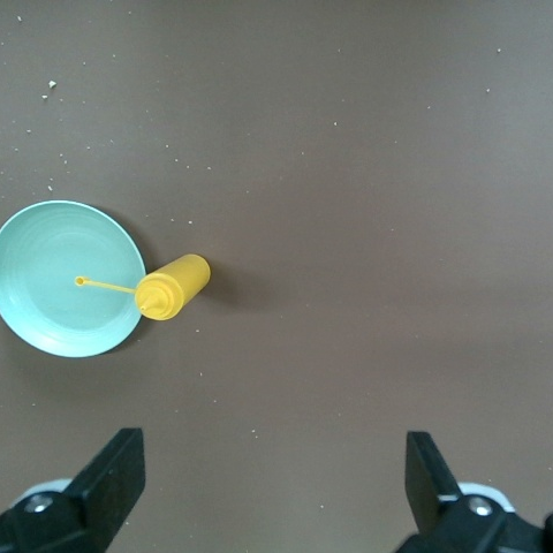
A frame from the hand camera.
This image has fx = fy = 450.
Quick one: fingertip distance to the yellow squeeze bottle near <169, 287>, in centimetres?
29.7 cm

